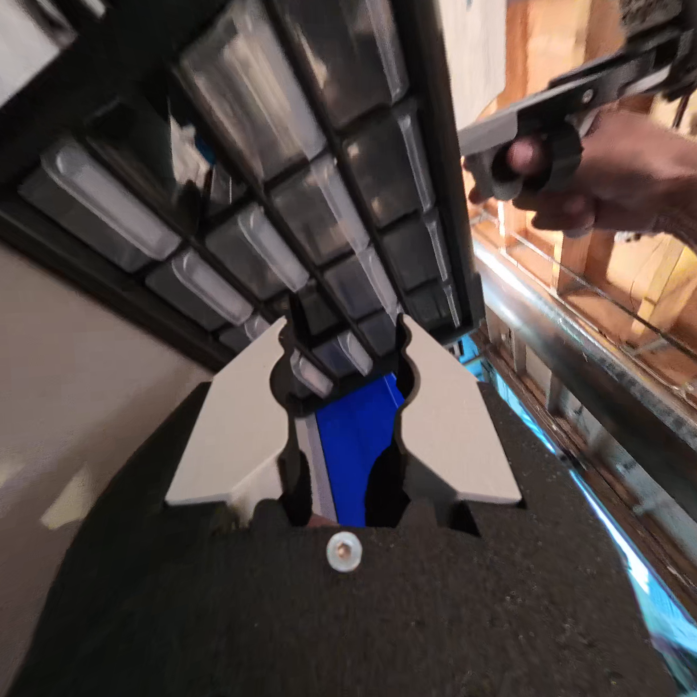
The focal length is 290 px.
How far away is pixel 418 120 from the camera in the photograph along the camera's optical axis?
0.480 feet

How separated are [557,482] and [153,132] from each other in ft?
0.709

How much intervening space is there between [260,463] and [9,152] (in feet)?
0.512

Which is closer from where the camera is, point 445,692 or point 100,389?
point 445,692

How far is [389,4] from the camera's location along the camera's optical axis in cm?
11.5

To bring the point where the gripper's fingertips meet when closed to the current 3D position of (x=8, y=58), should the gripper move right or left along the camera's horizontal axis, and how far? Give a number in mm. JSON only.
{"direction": "left", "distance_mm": 226}

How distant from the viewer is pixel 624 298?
363.3cm

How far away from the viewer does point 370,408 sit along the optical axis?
33.4 centimetres

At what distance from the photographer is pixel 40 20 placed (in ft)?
0.816

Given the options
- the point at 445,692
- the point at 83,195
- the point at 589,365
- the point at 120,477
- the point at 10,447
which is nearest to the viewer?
the point at 445,692

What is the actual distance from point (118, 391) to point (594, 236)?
5.017 m

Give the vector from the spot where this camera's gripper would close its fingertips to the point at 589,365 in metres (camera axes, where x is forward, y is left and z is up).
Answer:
(3.584, -3.073, -0.235)

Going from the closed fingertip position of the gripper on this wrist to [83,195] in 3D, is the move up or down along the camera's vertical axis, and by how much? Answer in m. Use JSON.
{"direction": "up", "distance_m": 0.052}

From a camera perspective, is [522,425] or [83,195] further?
[83,195]

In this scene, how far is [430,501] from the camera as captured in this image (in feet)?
0.224

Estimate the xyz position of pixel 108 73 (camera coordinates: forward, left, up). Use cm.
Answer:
(10.5, 8.6, 9.8)

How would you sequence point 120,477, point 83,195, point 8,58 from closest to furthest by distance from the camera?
point 120,477 → point 83,195 → point 8,58

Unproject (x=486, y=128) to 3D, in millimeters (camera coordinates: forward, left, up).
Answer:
(200, -94, 150)

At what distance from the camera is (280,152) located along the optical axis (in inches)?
5.66

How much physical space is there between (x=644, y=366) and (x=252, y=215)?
4.404 metres

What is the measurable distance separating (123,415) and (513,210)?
5643mm

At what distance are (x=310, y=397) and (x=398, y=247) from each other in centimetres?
17.0

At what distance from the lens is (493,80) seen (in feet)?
1.594

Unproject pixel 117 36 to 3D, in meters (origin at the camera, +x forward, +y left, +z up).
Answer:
(0.099, 0.079, 0.106)

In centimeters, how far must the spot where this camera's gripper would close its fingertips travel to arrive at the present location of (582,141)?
22.0

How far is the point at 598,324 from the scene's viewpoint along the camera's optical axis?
394.1 centimetres

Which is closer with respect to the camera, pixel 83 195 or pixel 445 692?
pixel 445 692
